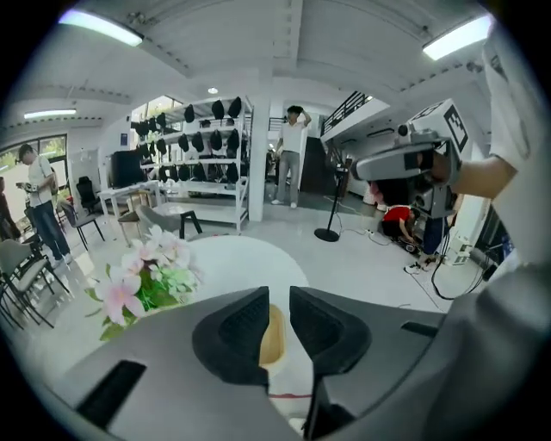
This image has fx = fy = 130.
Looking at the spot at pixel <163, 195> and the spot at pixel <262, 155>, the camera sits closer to the spot at pixel <262, 155>.
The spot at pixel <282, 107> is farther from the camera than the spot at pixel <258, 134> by 4.54 meters.
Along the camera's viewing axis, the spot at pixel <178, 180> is 1.68 meters out.
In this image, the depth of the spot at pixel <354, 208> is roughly 2.94 meters.
